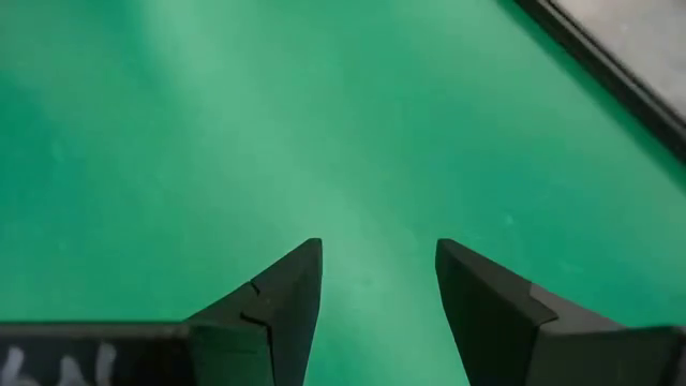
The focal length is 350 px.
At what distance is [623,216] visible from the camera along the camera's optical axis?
29.3 centimetres

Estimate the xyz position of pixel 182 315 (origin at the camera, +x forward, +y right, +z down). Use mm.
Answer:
(225, -108, 79)

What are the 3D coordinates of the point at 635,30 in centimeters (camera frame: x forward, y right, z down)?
(40.9, 34.1, -19.5)

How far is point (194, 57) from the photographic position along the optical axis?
0.314 metres

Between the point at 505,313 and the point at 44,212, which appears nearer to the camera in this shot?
the point at 505,313

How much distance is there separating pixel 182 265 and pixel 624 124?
41.3cm

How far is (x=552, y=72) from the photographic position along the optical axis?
35.6cm

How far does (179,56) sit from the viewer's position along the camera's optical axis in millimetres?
313

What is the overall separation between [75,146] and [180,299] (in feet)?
0.494

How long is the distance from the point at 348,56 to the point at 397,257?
199mm

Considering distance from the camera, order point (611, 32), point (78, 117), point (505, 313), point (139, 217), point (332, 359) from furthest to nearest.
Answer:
1. point (611, 32)
2. point (78, 117)
3. point (139, 217)
4. point (332, 359)
5. point (505, 313)

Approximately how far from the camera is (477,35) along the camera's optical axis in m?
0.366

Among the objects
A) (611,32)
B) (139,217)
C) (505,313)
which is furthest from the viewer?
(611,32)

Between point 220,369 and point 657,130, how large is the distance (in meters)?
0.444

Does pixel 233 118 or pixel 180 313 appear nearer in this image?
pixel 180 313

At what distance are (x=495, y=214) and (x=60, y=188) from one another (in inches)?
13.05

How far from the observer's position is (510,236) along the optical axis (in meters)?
0.274

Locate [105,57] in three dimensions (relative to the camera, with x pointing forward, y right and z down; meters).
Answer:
(0.304, -0.215, -0.121)

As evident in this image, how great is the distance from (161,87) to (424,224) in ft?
0.821

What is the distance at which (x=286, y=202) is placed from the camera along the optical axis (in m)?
0.265

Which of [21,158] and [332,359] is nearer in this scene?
[332,359]

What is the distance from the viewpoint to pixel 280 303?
0.214 ft

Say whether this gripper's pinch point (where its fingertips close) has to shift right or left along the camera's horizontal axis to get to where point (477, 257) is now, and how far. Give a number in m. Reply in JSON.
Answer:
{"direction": "right", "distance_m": 0.023}

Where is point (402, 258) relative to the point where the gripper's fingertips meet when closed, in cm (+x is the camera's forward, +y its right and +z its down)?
(14.7, 2.9, 2.9)

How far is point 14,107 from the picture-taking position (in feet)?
0.897

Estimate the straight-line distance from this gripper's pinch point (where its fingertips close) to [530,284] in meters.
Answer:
0.045

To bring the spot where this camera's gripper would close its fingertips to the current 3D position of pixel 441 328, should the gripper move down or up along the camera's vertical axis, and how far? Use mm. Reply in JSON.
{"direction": "down", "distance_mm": 74}
